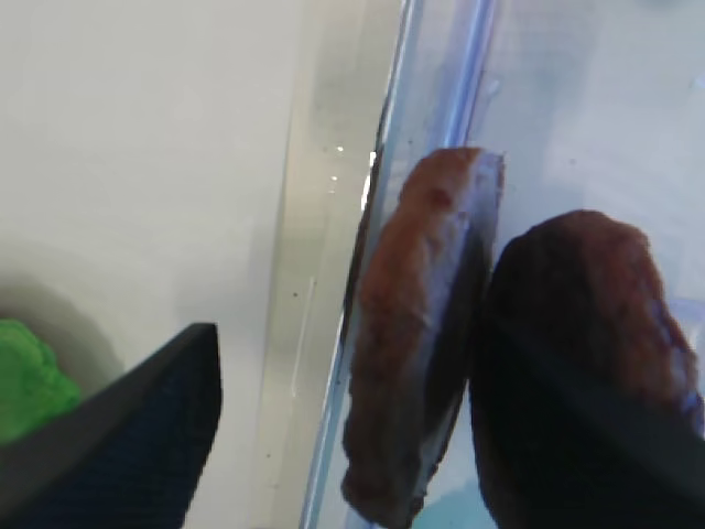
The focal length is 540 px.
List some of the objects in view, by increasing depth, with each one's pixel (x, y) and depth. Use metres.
1. brown sausage-shaped object: [423, 283]; 0.101 m
2. brown sausage-shaped object: [586, 288]; 0.115 m
3. green object: [34, 391]; 0.162 m
4. clear plastic container: [590, 105]; 0.176 m

